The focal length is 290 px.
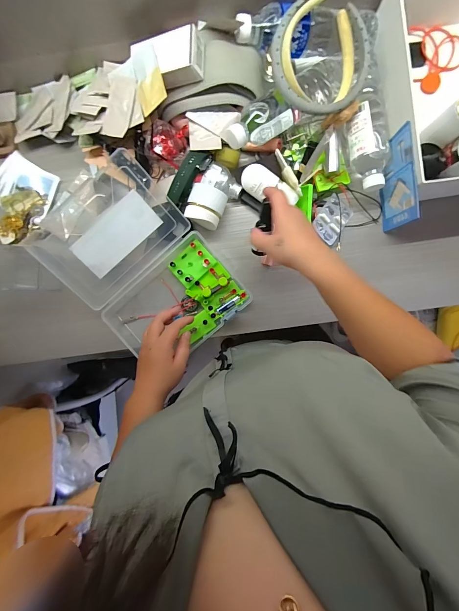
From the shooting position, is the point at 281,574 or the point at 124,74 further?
the point at 124,74

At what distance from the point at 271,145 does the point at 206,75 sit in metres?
0.138

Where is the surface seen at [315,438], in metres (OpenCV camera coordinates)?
(0.061, 0.095, 0.203)

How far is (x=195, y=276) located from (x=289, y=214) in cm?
20.9

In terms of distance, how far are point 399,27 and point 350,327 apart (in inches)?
16.83

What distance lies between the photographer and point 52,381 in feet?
2.908

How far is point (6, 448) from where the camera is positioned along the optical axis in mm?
678

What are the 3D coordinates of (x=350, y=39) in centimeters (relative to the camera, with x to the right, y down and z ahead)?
(18.3, -40.3, 43.1)

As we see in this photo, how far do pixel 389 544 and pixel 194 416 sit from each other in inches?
6.98

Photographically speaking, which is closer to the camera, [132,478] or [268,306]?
[132,478]

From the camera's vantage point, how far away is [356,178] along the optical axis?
0.494 metres

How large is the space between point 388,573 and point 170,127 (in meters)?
0.554

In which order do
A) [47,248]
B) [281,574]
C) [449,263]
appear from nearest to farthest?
1. [281,574]
2. [47,248]
3. [449,263]

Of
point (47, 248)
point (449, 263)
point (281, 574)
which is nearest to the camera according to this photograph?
point (281, 574)

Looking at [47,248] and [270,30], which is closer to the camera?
[270,30]

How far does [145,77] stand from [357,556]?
577 mm

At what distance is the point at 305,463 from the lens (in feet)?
0.642

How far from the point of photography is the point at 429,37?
0.487m

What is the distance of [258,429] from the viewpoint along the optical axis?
0.232 m

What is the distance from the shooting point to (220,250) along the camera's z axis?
0.488 m

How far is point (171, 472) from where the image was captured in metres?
0.246

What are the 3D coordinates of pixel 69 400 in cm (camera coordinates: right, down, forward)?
(-57.3, 34.0, 102.3)

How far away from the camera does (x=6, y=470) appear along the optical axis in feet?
2.189
